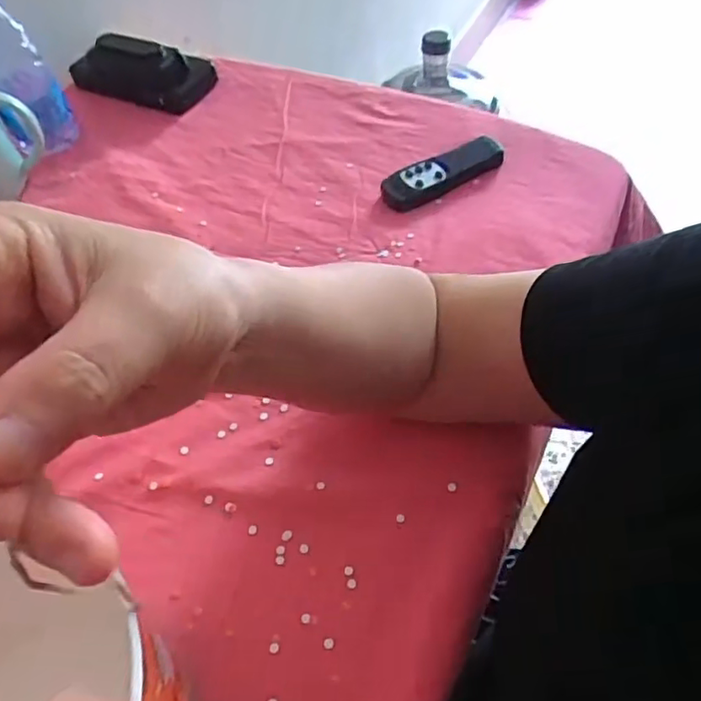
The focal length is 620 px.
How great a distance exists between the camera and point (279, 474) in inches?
15.57

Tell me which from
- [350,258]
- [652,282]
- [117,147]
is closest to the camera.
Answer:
[652,282]

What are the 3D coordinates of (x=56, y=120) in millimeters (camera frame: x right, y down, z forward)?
(-288, -226, 606)

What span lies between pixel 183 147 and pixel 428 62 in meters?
0.88

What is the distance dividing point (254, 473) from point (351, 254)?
0.654 ft

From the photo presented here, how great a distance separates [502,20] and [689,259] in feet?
8.08

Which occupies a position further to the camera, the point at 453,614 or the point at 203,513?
the point at 203,513

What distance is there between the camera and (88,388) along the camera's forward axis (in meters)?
0.13

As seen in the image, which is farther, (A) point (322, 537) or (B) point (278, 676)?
(A) point (322, 537)

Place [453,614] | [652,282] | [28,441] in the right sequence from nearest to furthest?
[28,441], [652,282], [453,614]

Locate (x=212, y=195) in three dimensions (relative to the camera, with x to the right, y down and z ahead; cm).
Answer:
(-12.5, -14.1, 56.3)

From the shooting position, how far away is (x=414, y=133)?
60.2cm

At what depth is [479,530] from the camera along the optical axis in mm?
366

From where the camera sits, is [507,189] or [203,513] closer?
[203,513]

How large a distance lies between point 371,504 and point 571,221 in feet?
0.97

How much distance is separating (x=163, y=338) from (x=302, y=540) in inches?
9.86

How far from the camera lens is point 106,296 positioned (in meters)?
0.15

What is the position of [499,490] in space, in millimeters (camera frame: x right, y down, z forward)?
(91, 86, 379)

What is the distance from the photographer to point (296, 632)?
0.34m

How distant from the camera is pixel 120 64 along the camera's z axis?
0.65 m

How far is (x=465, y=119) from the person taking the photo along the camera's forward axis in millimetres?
608

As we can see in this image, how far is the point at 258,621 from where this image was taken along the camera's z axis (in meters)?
0.35

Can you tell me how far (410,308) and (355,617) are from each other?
174mm
